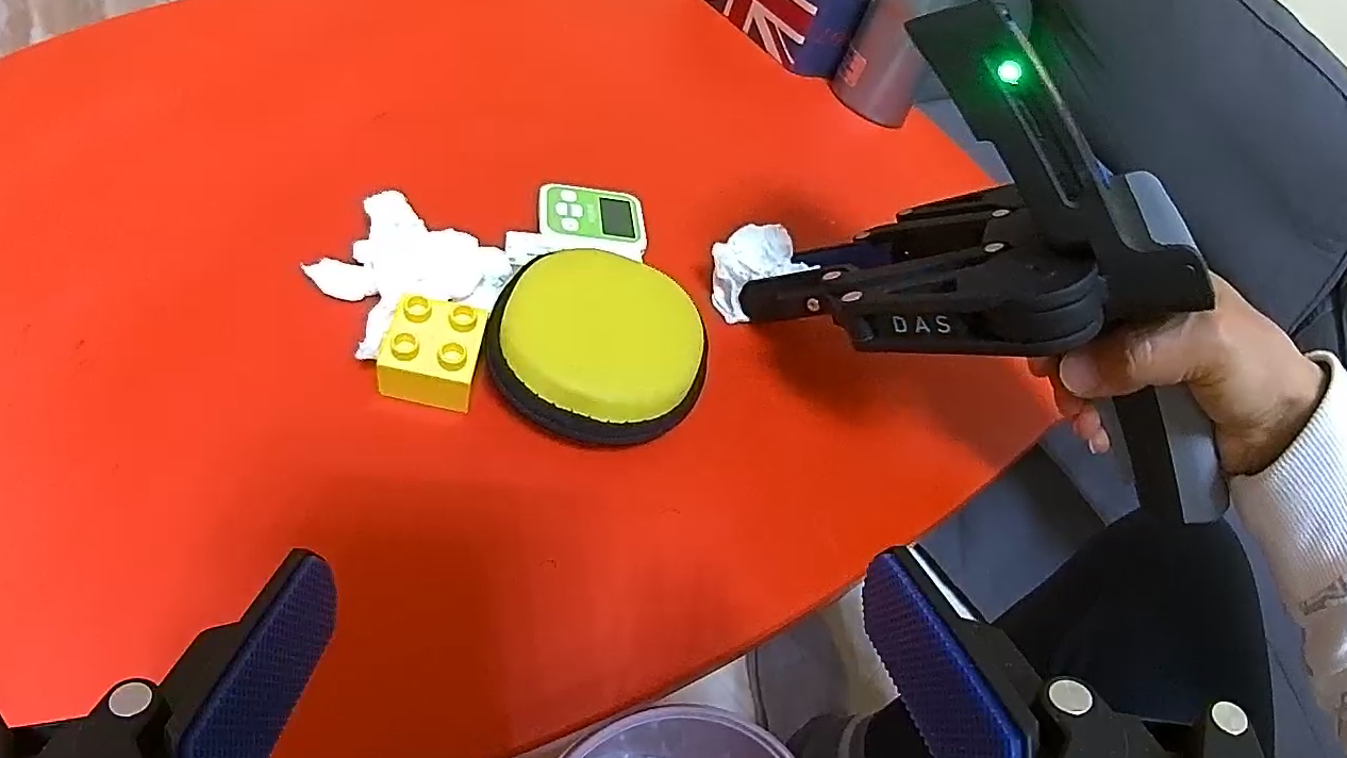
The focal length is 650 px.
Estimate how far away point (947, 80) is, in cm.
15.0
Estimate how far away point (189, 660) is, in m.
0.073
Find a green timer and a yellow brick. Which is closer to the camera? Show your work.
Green timer: pixel (578, 217), depth ≈ 28.1 cm
Yellow brick: pixel (430, 347), depth ≈ 20.8 cm
Depths: 20.8 < 28.1
Answer: yellow brick
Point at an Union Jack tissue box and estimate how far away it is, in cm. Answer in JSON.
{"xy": [796, 1], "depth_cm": 42.7}
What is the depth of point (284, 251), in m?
0.241
